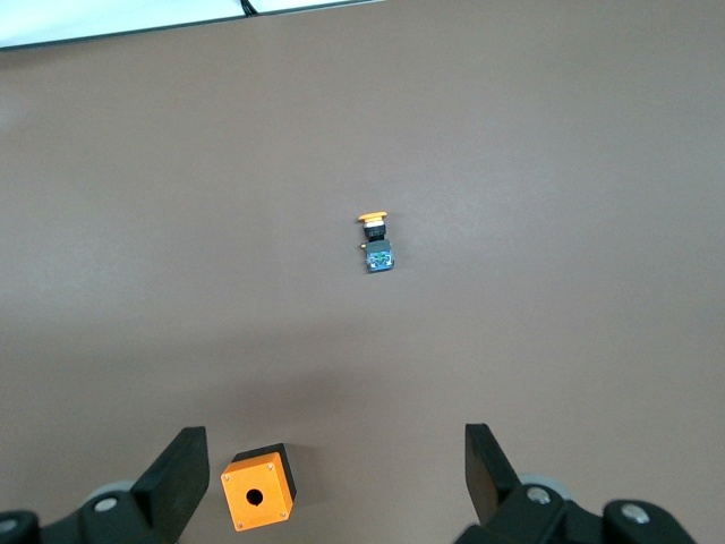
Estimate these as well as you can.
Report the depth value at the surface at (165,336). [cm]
62.0
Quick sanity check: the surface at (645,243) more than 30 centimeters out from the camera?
Yes.
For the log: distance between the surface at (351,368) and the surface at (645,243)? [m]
0.440
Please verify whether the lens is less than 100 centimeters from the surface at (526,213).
Yes.
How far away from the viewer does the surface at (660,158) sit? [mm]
592
